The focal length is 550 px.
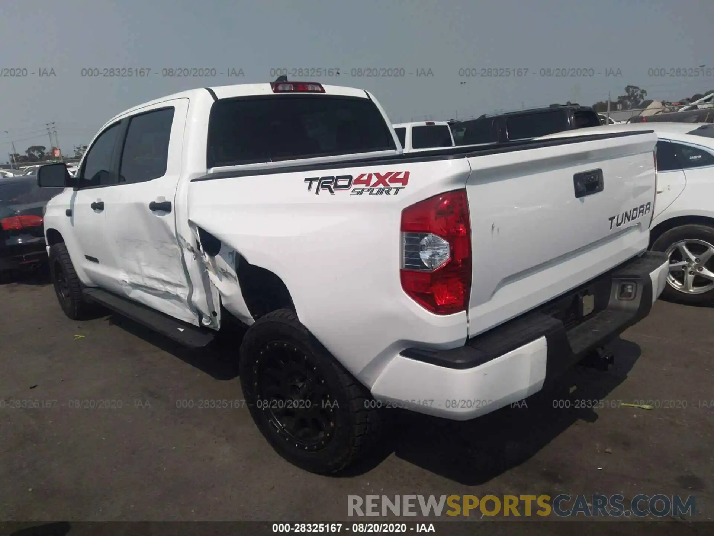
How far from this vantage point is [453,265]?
212cm

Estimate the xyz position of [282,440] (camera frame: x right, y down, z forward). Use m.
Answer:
(-0.41, 0.95, 3.01)

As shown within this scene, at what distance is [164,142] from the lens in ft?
12.0

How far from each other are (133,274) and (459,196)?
9.85ft

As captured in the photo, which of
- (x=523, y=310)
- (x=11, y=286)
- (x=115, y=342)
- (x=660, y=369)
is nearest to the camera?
(x=523, y=310)

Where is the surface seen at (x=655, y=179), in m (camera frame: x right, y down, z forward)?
(1.83, -0.54, 3.36)

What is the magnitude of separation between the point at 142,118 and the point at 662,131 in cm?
486

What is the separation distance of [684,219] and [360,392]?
13.3 feet

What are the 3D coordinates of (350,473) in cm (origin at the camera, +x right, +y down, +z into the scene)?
(-3, 109, 291)

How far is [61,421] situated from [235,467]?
1.53 metres

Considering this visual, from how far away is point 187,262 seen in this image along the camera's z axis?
339 centimetres

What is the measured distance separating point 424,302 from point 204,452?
1.85 meters

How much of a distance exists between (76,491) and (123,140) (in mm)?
2613

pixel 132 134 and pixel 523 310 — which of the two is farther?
pixel 132 134

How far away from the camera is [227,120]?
140 inches

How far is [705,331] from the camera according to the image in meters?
4.47

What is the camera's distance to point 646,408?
11.1ft

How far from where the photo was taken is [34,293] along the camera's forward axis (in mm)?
7480

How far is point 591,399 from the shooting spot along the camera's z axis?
138 inches

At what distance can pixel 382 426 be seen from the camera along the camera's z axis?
269 centimetres

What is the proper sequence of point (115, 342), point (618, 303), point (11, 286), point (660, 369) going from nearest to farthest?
point (618, 303) < point (660, 369) < point (115, 342) < point (11, 286)

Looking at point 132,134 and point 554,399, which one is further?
point 132,134

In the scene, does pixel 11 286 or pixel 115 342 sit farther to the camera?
pixel 11 286
